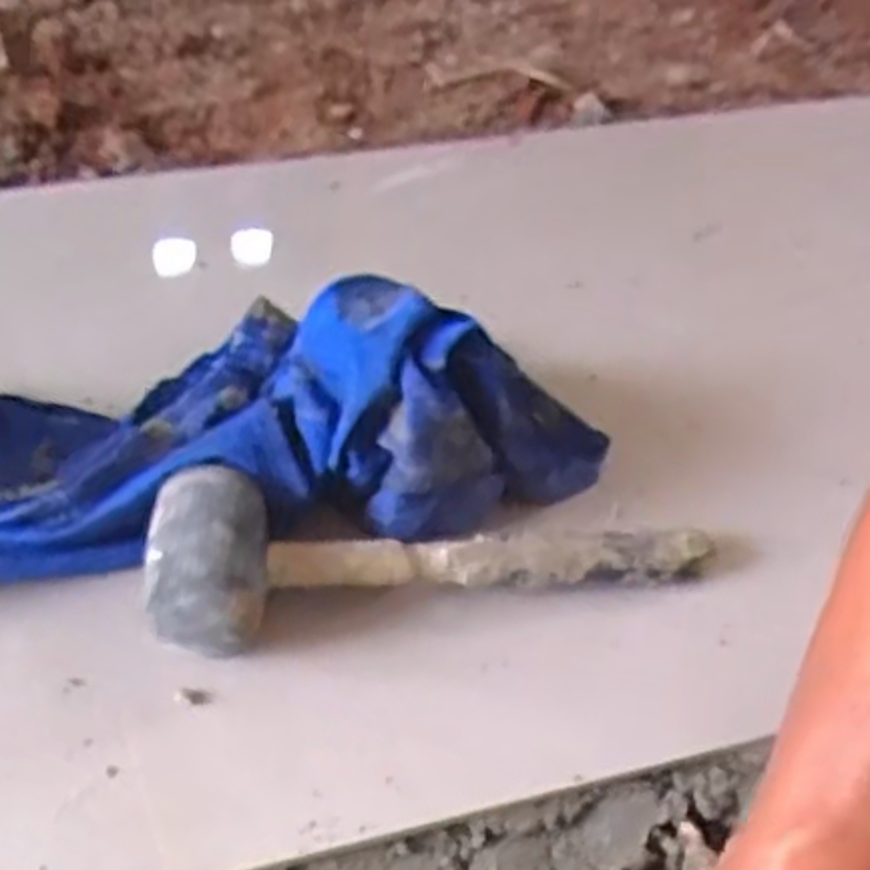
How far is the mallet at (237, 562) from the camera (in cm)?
61.5
